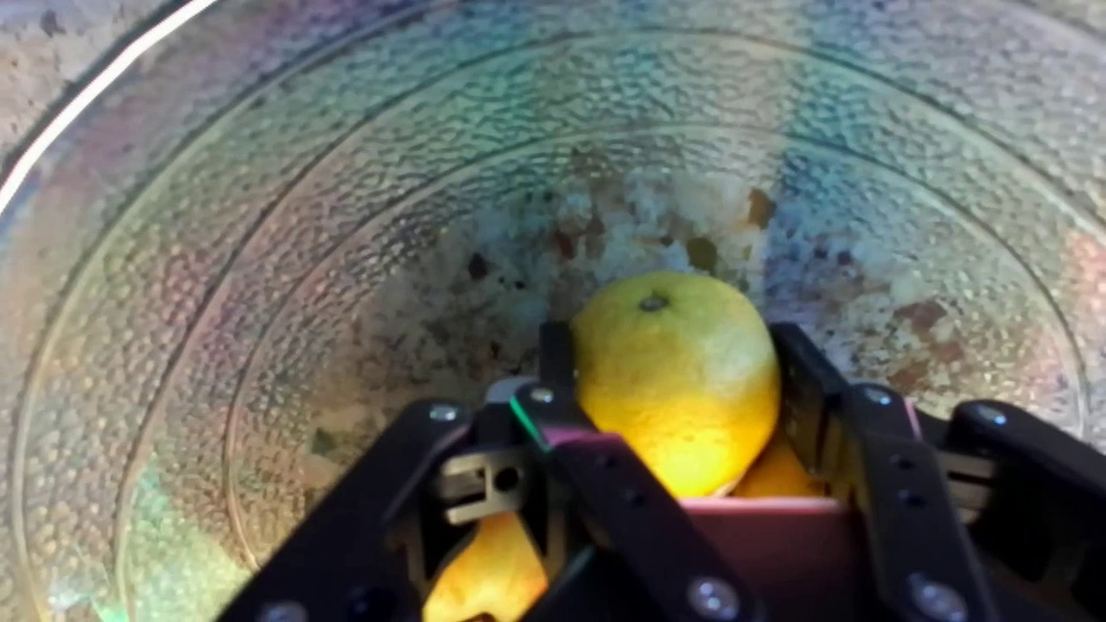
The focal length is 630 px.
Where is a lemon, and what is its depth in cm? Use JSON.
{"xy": [677, 368], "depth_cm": 14.2}
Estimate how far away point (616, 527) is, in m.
0.082
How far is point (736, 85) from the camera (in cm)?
13.3
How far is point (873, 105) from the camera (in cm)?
13.1
